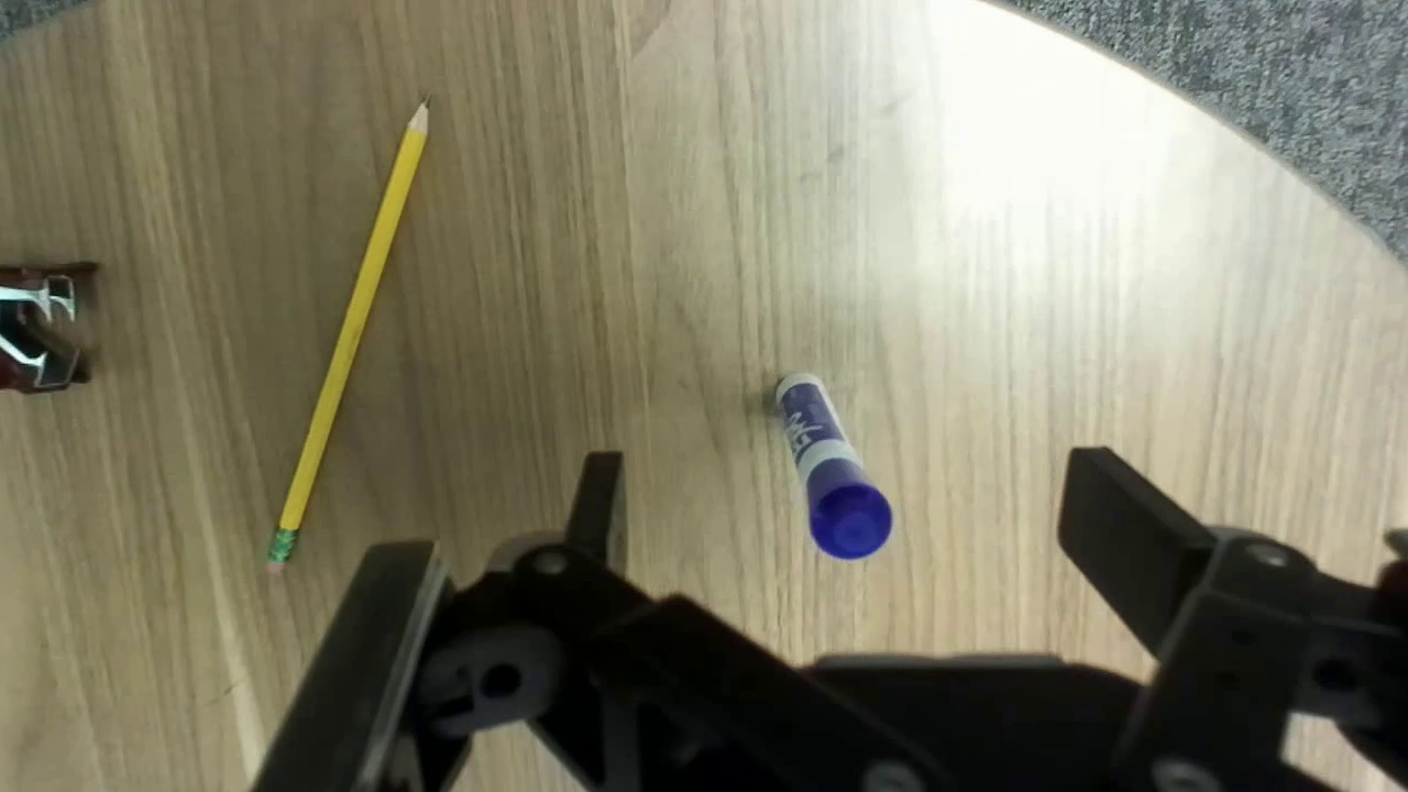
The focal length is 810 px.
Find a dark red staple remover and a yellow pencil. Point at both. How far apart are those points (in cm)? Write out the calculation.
Dark red staple remover: pixel (39, 331), depth: about 29.3 cm
Yellow pencil: pixel (352, 331), depth: about 29.8 cm
Difference in the image plane: about 11.1 cm
Depth difference = 29.8 - 29.3 = 0.5 cm
Distance = sqrt(difference in the image plane^2 + depth difference^2) = sqrt(11.1^2 + 0.5^2) = 11.1 cm
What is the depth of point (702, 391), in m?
0.31
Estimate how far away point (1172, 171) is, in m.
0.28
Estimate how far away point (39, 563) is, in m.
0.32
